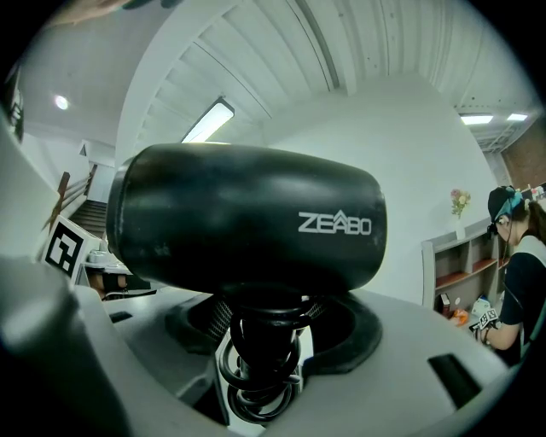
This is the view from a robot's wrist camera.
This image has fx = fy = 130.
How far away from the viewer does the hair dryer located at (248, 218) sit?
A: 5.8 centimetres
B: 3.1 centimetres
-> A: 5.8 centimetres
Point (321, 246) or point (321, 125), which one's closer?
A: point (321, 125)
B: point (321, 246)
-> B: point (321, 246)
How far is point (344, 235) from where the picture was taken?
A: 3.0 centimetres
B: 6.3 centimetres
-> B: 6.3 centimetres
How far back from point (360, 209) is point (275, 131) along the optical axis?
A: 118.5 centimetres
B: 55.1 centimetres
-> A: 118.5 centimetres
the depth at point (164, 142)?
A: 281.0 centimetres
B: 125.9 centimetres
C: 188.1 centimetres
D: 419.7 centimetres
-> B: 125.9 centimetres
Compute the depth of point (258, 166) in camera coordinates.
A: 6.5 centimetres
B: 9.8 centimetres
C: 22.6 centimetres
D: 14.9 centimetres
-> A: 6.5 centimetres
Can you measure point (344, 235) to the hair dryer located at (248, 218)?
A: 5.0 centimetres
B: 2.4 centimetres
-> A: 5.0 centimetres
